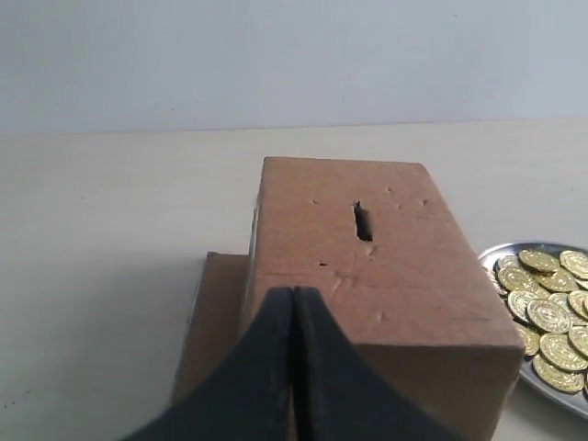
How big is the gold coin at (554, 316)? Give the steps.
Actual size ~ 3.7 cm
Edges: (527, 316), (570, 316)
Size in the image = 570 - 527 = 43 px
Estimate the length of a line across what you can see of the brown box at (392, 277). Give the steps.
Actual size ~ 16.6 cm
Edges: (257, 212), (518, 337)
Size in the image = sqrt((518 - 257)**2 + (337 - 212)**2) = 289 px
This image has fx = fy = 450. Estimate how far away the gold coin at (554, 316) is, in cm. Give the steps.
Distance from the camera = focal length * actual size / size in the image = 450 * 3.7 / 43 = 38.7 cm
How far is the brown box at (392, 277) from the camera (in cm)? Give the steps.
Distance from the camera = focal length * actual size / size in the image = 450 * 16.6 / 289 = 25.8 cm
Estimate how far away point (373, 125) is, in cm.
72.0
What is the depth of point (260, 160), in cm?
59.8
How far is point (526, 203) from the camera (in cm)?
54.1
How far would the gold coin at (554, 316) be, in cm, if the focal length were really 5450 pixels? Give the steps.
Distance from the camera = focal length * actual size / size in the image = 5450 * 3.7 / 43 = 469.0 cm
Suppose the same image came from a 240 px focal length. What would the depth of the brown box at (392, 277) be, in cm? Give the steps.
Distance from the camera = focal length * actual size / size in the image = 240 * 16.6 / 289 = 13.8 cm
